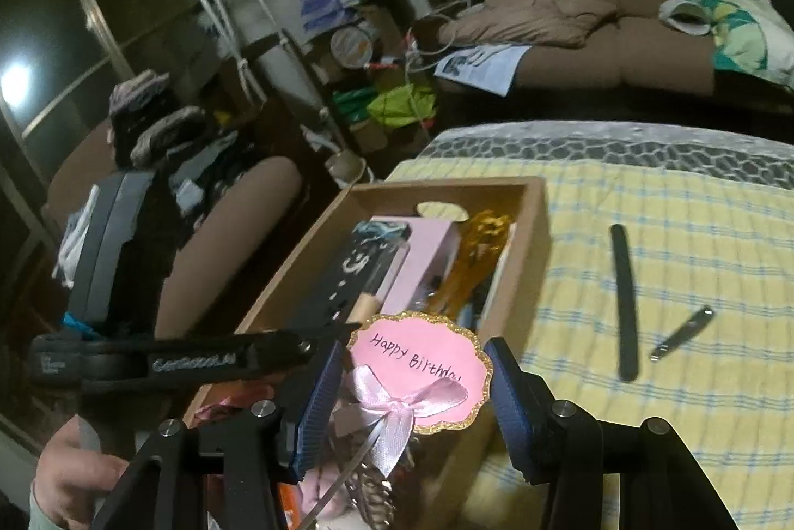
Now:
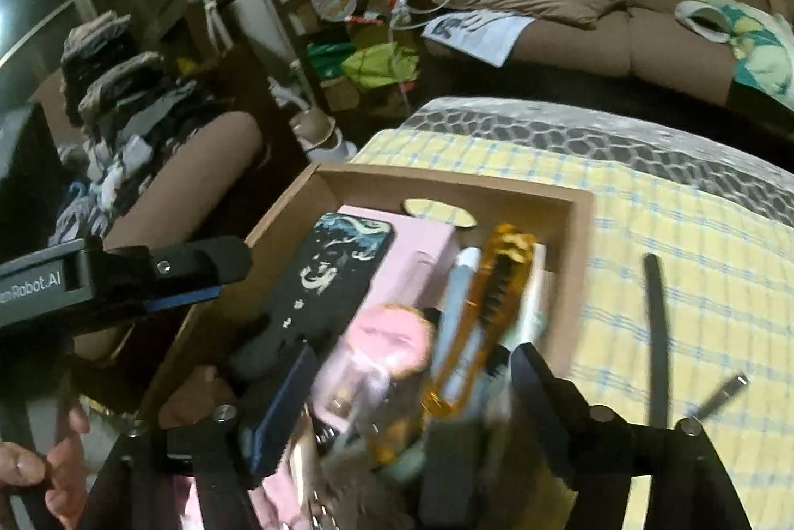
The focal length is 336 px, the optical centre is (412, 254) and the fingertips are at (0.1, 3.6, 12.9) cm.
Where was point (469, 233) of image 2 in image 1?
[464, 224]
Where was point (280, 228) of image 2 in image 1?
[323, 235]
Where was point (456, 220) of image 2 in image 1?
[454, 216]
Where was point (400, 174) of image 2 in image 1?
[411, 185]
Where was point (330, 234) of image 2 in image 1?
[364, 235]
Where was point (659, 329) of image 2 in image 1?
[625, 279]
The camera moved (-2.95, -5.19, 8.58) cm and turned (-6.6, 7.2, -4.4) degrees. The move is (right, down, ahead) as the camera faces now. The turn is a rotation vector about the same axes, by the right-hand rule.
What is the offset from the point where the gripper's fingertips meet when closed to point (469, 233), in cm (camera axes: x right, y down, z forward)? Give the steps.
In image 1: (464, 224)
Lens distortion: small
With the camera's turn undone = (464, 224) rotated by (6.6, -7.2, 4.4) degrees = (426, 188)
Disparity in y = 188 - 233 = -45 px
Pixels from centre = 188 - 254 = -66 px
Depth = (focal length * move down - pixels from centre * move ahead) / disparity = (336 * (-5.19) - (-66) * 8.58) / (-45) = (-1743.84 - (-566.28)) / (-45) = -1177.56 / (-45) = 26.2 cm
Right of the camera = (x - centre x) * depth / focal length = (469 - 412) * 26.2 / 336 = 4.4 cm
Down from the camera = (y - centre y) * depth / focal length = (233 - 254) * 26.2 / 336 = -1.6 cm
From the fingertips = (right, down, depth) - fingertips = (4.4, -1.6, 26.2) - (0.1, 3.6, 12.9) = (4.3, -5.2, 13.3) cm
Between the fingers? no
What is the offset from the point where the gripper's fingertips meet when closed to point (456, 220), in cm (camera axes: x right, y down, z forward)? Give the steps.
In image 1: (454, 216)
Lens distortion: small
With the camera's turn undone = (454, 216) rotated by (6.6, -7.2, 4.4) degrees = (416, 178)
Disparity in y = 178 - 220 = -42 px
Pixels from centre = 178 - 254 = -76 px
Depth = (focal length * move down - pixels from centre * move ahead) / disparity = (336 * (-5.19) - (-76) * 8.58) / (-42) = (-1743.84 - (-652.08)) / (-42) = -1091.76 / (-42) = 26.0 cm
Right of the camera = (x - centre x) * depth / focal length = (456 - 412) * 26.0 / 336 = 3.4 cm
Down from the camera = (y - centre y) * depth / focal length = (220 - 254) * 26.0 / 336 = -2.6 cm
From the fingertips = (right, down, depth) - fingertips = (3.4, -2.6, 26.0) - (0.1, 3.6, 12.9) = (3.3, -6.2, 13.1) cm
Between the fingers? no
